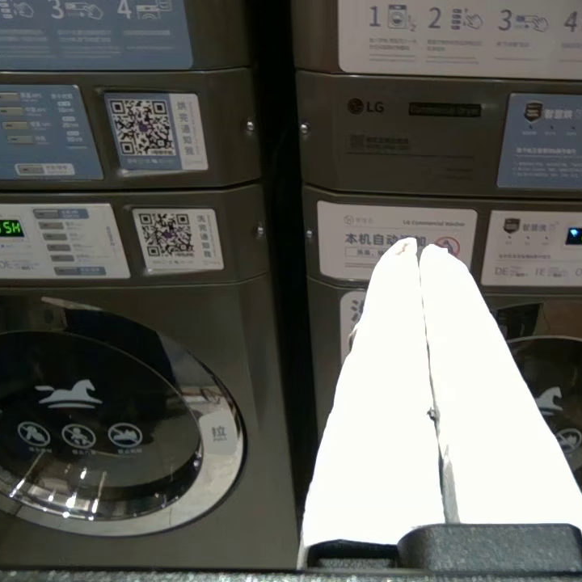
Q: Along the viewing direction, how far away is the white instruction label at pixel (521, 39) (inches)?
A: 20.6 in
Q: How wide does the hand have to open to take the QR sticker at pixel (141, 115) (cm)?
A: 6.3 cm
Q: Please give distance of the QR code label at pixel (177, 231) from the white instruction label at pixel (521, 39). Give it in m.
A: 0.446 m
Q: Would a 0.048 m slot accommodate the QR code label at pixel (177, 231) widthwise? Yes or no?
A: No
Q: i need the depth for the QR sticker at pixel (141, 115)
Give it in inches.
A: 22.7 in
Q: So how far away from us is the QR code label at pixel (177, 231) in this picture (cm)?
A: 65.7 cm
